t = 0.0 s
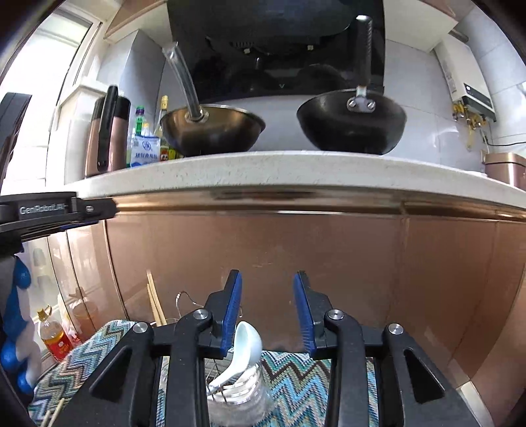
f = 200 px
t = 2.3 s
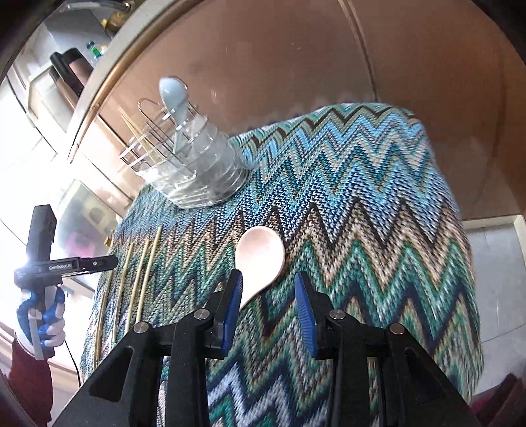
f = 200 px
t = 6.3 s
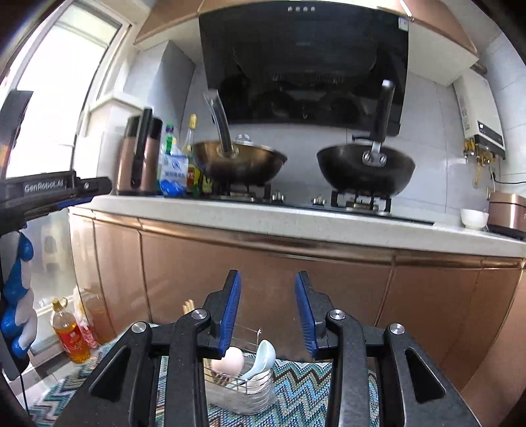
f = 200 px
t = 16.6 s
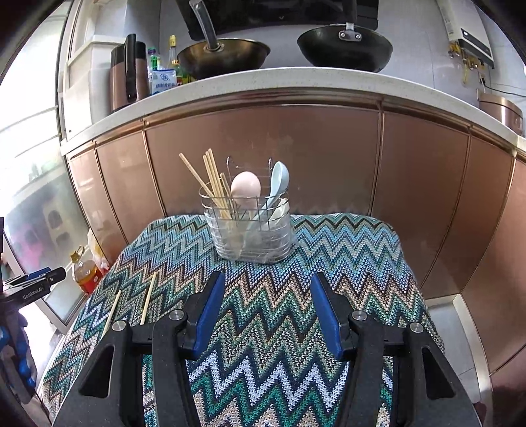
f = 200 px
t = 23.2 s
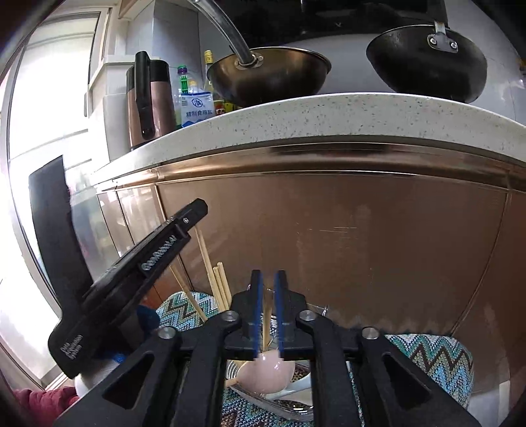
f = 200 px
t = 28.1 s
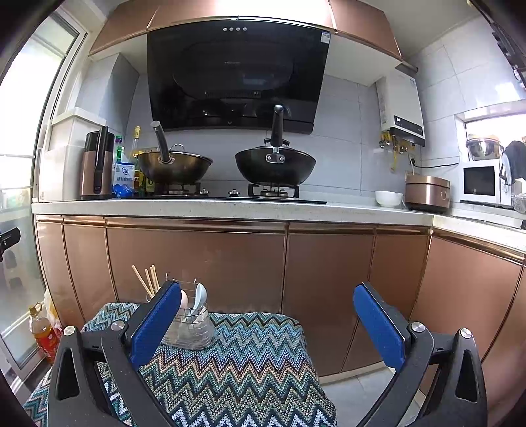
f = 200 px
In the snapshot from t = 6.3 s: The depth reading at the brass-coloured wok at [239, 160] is 56.2 centimetres.
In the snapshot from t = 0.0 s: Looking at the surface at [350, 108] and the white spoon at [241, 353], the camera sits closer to the white spoon at [241, 353].
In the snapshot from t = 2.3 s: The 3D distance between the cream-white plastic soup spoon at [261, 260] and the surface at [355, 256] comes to 7.6 centimetres.
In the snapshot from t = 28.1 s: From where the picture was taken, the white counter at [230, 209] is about 52.3 centimetres away.
